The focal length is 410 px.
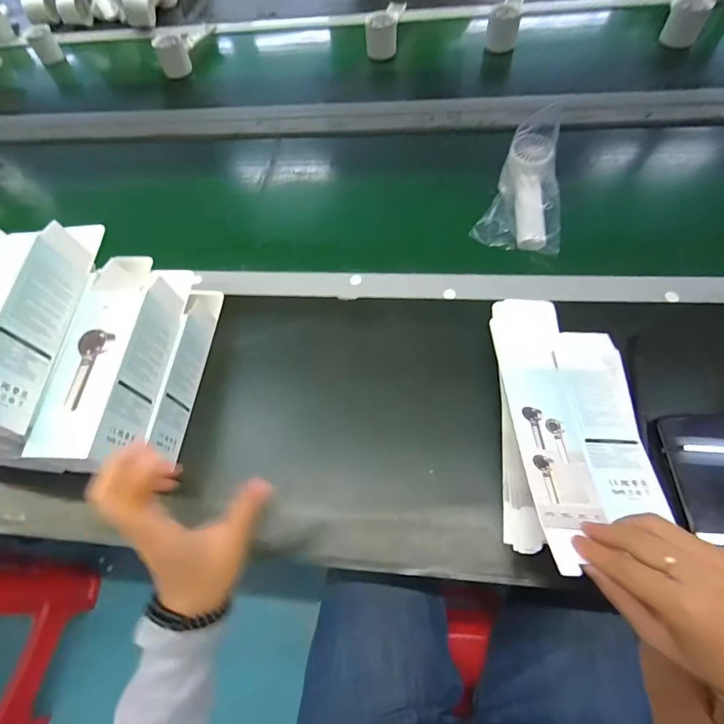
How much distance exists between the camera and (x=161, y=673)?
271mm

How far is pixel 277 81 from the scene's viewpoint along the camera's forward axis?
0.960 m

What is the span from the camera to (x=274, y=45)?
907 millimetres

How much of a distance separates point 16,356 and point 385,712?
1.562ft

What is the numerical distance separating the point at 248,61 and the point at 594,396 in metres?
1.016

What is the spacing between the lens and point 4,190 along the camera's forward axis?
719 mm

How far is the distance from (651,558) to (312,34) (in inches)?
42.50

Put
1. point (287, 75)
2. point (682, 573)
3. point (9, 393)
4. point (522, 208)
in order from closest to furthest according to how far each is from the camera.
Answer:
point (682, 573), point (9, 393), point (522, 208), point (287, 75)

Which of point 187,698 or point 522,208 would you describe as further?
point 522,208

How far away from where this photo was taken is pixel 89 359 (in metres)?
0.358

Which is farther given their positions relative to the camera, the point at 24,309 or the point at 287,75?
the point at 287,75

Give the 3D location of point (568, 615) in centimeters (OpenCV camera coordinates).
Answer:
(24.5, 30.2, 48.2)

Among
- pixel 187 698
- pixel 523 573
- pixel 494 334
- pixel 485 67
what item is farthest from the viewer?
pixel 485 67

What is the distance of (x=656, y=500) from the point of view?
340 millimetres

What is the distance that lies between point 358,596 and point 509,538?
195mm

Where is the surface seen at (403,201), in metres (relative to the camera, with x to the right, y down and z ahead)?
(0.066, -0.256, 0.651)

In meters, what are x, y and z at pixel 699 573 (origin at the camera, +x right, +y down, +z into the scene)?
(0.205, 0.128, 0.246)

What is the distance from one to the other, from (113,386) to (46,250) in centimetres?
13.8

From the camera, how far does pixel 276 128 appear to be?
2.399 feet

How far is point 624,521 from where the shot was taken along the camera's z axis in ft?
0.960

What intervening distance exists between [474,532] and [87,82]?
4.711 ft

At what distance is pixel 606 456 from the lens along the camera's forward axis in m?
0.365

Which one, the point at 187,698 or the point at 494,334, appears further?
the point at 494,334
